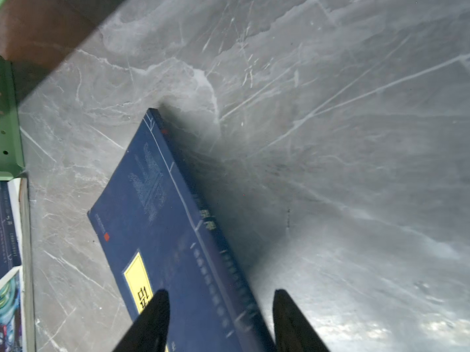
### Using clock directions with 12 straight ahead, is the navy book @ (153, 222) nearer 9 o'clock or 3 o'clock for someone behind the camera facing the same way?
9 o'clock

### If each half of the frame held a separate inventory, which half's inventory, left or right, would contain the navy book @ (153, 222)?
left

